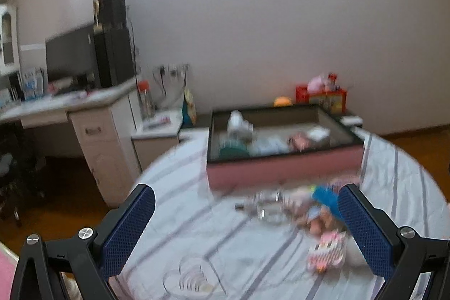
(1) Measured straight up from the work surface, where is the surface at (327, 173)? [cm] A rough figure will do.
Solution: 0cm.
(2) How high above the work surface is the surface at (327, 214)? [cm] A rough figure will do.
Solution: 3cm.
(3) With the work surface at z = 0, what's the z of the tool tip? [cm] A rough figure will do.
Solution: 15cm.
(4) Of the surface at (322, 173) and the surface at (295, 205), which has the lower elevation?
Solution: The surface at (322, 173).
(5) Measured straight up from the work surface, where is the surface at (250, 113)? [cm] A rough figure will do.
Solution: 4cm.
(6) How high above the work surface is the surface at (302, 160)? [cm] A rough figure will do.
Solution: 3cm.
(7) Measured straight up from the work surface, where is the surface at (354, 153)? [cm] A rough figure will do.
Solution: 3cm.
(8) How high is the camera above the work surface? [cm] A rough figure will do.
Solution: 23cm.
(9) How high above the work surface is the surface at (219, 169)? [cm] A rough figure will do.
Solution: 3cm.
